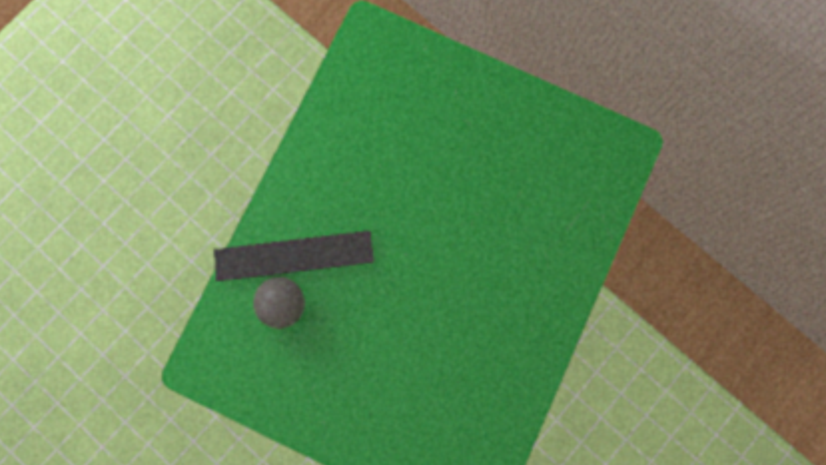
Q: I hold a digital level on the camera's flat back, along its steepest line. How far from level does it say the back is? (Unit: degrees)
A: 10°
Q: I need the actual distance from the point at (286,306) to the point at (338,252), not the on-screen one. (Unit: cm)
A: 7.2 cm
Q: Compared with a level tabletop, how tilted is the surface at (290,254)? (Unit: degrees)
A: 0°
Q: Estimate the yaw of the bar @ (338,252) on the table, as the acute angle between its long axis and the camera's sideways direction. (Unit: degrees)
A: 7°
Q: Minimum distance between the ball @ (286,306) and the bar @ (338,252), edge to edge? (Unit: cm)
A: 1.0 cm
